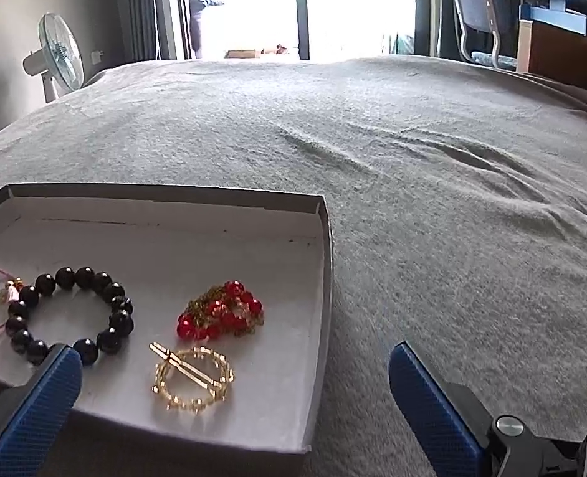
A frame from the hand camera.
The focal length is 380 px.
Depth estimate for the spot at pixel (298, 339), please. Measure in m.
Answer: ~0.207 m
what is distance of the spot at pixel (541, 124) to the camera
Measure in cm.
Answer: ~60.8 cm
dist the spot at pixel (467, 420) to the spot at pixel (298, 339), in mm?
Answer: ~139 mm
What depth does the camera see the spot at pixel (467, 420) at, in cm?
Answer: ~7.4 cm
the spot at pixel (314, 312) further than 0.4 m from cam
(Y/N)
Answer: N
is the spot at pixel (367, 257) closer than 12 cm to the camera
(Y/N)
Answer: N
